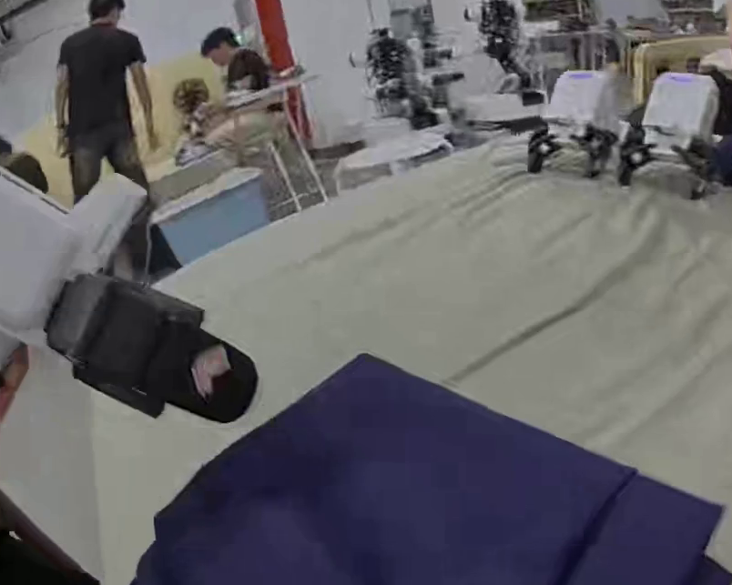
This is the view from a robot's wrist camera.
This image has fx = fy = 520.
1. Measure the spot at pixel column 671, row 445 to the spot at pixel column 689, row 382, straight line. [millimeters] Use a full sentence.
The 3D distance between the spot at pixel column 671, row 445 and the spot at pixel column 689, row 382 comes to 68 mm.
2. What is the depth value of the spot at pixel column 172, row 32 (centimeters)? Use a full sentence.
The depth of the spot at pixel column 172, row 32 is 425.2 cm.
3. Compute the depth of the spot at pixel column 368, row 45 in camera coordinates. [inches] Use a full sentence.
The camera sees the spot at pixel column 368, row 45 at a depth of 143.4 in.
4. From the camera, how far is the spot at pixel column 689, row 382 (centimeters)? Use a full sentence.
The camera sees the spot at pixel column 689, row 382 at a depth of 31.3 cm.
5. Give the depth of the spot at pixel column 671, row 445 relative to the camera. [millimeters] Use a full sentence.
Looking through the camera, the spot at pixel column 671, row 445 is about 269 mm away.
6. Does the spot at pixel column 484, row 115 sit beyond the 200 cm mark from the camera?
Yes
